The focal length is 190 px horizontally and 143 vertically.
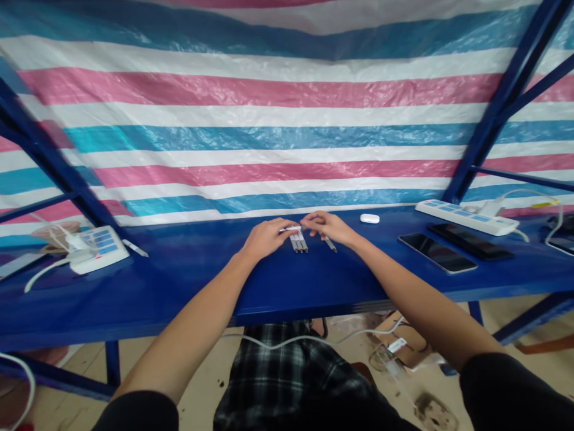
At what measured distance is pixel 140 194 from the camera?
60.3cm

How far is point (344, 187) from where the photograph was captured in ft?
2.204

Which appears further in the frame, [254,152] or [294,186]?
[294,186]

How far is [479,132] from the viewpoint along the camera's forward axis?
524mm

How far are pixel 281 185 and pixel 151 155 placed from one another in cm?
37.1

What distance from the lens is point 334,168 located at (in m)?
0.616

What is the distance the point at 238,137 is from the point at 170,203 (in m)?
0.361

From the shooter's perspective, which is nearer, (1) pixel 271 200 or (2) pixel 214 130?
(2) pixel 214 130

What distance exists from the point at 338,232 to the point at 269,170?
34.6 cm

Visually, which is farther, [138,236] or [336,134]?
[138,236]

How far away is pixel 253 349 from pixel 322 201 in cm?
56.4

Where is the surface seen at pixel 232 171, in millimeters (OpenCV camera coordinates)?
(-165, -175, 587)

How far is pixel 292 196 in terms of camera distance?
0.657 metres

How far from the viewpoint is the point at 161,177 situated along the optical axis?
1.887 feet

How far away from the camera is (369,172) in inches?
25.65

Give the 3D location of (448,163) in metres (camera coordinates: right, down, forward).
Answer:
(0.519, -0.222, 0.609)

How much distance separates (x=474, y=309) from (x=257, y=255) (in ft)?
2.679

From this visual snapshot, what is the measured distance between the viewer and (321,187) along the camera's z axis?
65.5cm

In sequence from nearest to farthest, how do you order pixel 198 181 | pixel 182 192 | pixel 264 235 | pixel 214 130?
pixel 264 235, pixel 214 130, pixel 198 181, pixel 182 192

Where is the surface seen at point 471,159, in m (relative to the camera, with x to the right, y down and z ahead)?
(0.559, -0.223, 0.573)

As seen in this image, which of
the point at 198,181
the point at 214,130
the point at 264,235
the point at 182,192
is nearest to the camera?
the point at 264,235

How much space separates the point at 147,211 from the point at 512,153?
46.89 inches

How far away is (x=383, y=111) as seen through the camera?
0.531 meters
